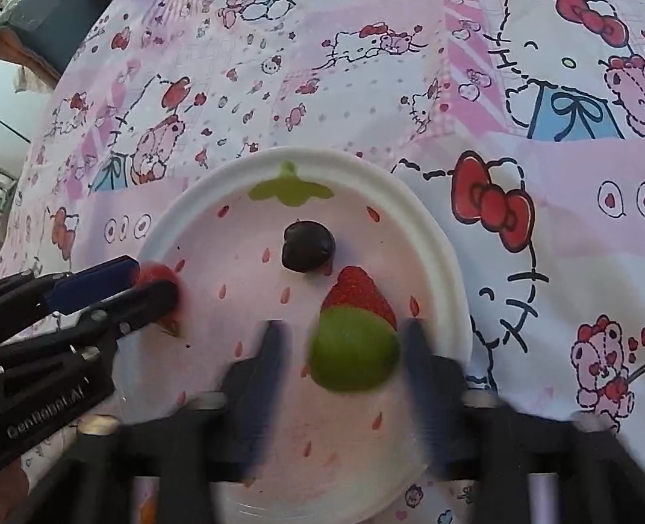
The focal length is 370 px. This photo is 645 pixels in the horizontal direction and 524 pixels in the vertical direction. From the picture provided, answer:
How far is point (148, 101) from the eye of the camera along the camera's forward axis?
0.298 meters

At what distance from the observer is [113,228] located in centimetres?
25.5

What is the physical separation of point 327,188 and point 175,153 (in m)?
0.127

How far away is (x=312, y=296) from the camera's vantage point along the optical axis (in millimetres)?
192

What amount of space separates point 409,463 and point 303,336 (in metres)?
0.084

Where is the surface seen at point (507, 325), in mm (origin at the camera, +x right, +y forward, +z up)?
(77, 140, -28)

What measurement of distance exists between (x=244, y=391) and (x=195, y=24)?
1.247ft

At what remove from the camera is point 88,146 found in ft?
0.960

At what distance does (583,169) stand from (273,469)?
20.6cm

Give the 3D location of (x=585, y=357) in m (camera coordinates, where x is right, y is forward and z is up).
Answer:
(0.106, 0.121, -0.041)

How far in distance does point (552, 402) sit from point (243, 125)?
23.7 cm

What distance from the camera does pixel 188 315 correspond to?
218 mm

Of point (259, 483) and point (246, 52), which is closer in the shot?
point (259, 483)

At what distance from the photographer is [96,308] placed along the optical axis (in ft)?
0.458

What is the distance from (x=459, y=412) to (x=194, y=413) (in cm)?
5.6

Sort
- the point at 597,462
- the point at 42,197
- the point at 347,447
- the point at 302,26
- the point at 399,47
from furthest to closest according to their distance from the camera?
the point at 42,197 → the point at 302,26 → the point at 399,47 → the point at 347,447 → the point at 597,462

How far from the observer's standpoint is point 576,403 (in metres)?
0.118

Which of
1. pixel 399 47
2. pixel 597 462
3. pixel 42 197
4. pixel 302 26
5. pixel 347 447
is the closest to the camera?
pixel 597 462

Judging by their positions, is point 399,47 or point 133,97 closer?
point 399,47

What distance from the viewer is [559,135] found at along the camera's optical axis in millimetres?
143

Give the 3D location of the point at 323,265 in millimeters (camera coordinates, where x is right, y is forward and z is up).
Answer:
(1, 186, -2)

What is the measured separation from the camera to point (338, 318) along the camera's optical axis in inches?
4.78

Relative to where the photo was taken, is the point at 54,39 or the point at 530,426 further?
the point at 54,39
